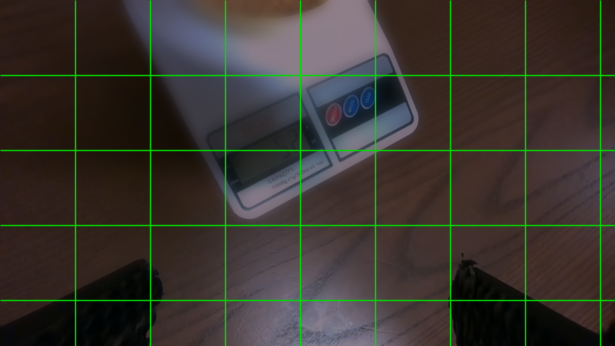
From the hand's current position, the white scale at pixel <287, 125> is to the left.
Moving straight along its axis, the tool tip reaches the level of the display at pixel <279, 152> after 12.1 centimeters.
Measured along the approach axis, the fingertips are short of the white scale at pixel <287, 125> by 12.9 centimeters.
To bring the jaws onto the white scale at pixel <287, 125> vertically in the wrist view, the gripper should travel 1.0 centimeters up.
